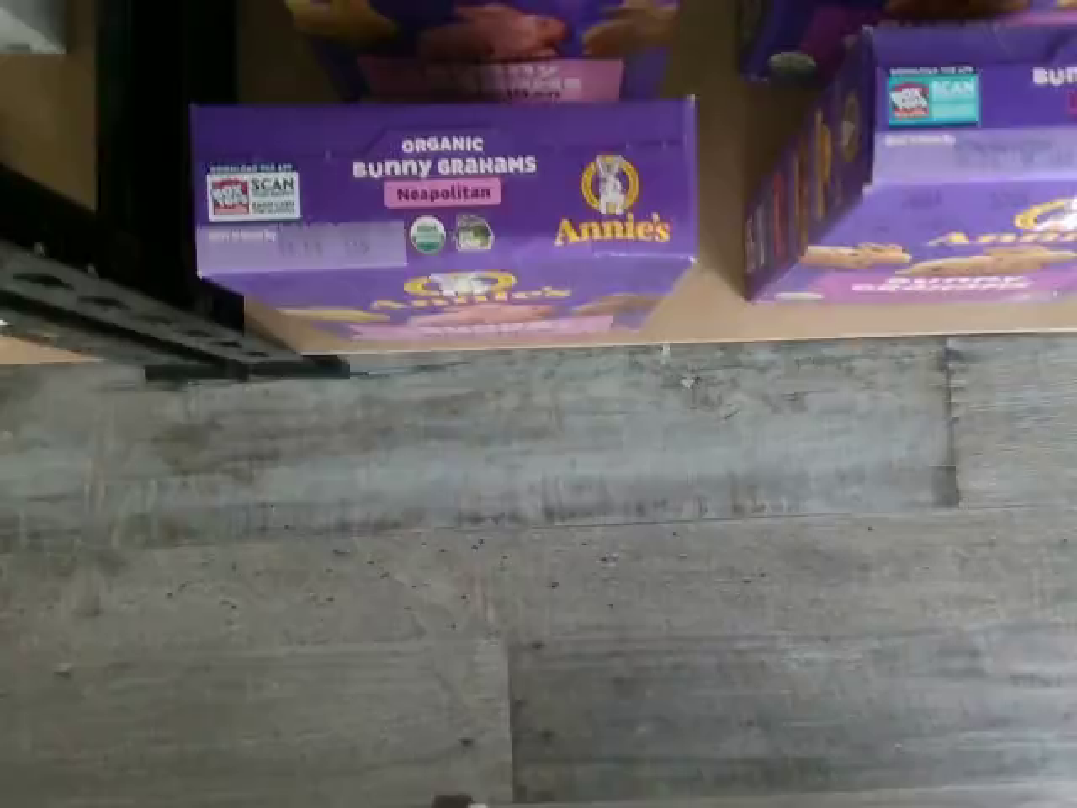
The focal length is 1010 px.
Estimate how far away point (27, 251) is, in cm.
24.7
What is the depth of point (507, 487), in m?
0.544
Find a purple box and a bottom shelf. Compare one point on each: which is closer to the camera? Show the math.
Purple box: at (443, 180), depth ≈ 27.4 cm
Bottom shelf: at (716, 308), depth ≈ 47.6 cm
Depths: 27.4 < 47.6
Closer to the camera: purple box
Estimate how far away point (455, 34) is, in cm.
37.0
